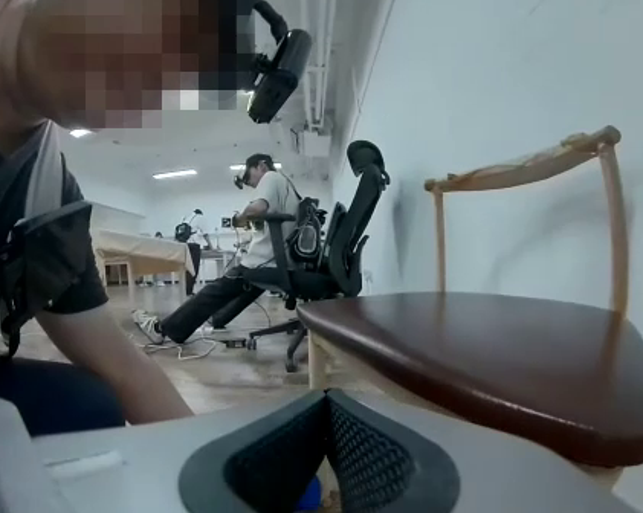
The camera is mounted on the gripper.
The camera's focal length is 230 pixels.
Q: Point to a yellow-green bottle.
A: This photo doesn't show any yellow-green bottle.
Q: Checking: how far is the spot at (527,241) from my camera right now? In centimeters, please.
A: The camera is 43.1 cm from the spot at (527,241).
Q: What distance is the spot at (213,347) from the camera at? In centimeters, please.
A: Roughly 123.7 cm.
